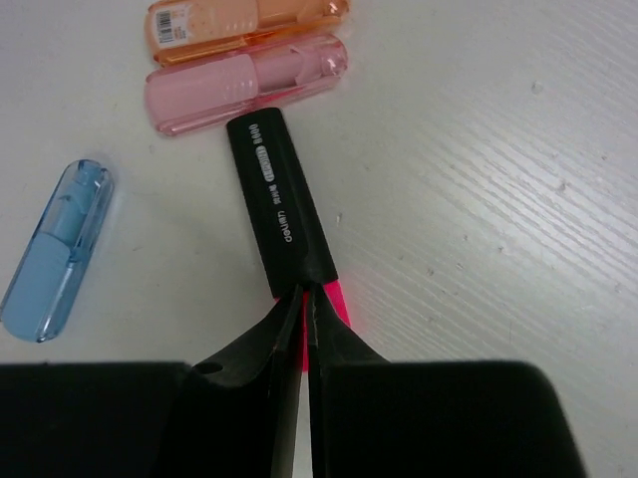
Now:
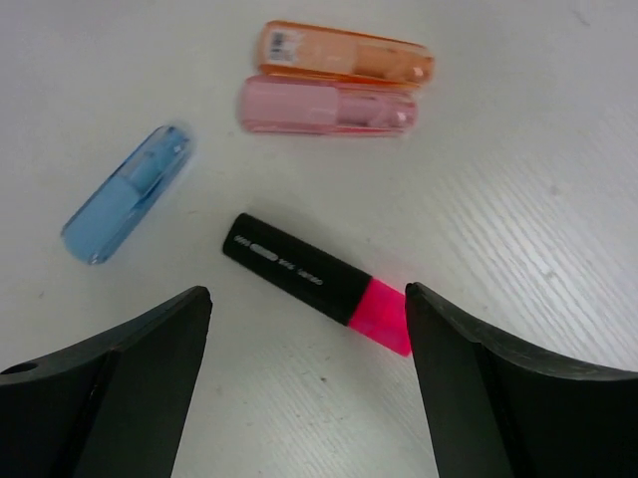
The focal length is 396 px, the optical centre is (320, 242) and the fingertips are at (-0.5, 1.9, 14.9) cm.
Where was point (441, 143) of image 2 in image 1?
[386, 79]
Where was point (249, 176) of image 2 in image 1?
[186, 188]
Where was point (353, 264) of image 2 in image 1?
[331, 249]
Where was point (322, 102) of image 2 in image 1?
[236, 75]
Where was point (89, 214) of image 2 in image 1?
[21, 286]
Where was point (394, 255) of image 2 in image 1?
[373, 222]
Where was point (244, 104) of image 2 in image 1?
[152, 106]
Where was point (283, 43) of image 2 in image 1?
[171, 21]
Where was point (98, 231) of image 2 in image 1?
[37, 302]
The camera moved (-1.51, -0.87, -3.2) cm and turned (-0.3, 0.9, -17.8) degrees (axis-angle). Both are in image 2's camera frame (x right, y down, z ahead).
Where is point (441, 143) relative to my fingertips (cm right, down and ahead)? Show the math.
Same point in image 1: (386, 79)
Lens distortion: small
Without the rotation = (386, 79) rotated by (0.3, -0.9, 17.8) degrees = (427, 104)
Parallax in y = 104 − 143 = -39 px
Pixels from centre = 104 − 242 = -138 px
Depth = (focal length × move down − pixels from centre × move ahead) / parallax = (396 × (-0.87) − (-138) × (-3.2)) / (-39) = (-344.52 − 441.6) / (-39) = -786.12 / (-39) = 20.2 cm
Right of the camera = (x − centre x) × depth / focal length = (441 − 320) × 20.2 / 396 = 6.2 cm
Down from the camera = (y − centre y) × depth / focal length = (143 − 242) × 20.2 / 396 = -5.0 cm
From the fingertips = (right, down, depth) − fingertips = (6.2, -5.0, 20.2) − (-0.5, 1.9, 14.9) = (6.7, -6.9, 5.3) cm
Would closing now pinch that exact spot? no
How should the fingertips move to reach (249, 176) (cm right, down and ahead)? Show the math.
Same point in image 1: (186, 188)
Lens distortion: small
Without the rotation = (186, 188) rotated by (0.3, -0.9, 17.8) degrees = (202, 146)
Parallax in x = 202 − 249 = -47 px
Pixels from centre = 202 − 320 = -118 px
Depth = (focal length × move right − pixels from centre × move ahead) / parallax = (396 × (-1.51) − (-118) × (-3.2)) / (-47) = (-597.96 − 377.6) / (-47) = -975.56 / (-47) = 20.8 cm
Right of the camera = (x − centre x) × depth / focal length = (249 − 320) × 20.8 / 396 = -3.7 cm
Down from the camera = (y − centre y) × depth / focal length = (176 − 242) × 20.8 / 396 = -3.5 cm
From the fingertips = (right, down, depth) − fingertips = (-3.7, -3.5, 20.8) − (-0.5, 1.9, 14.9) = (-3.2, -5.4, 5.9) cm
Would closing now pinch that exact spot? no
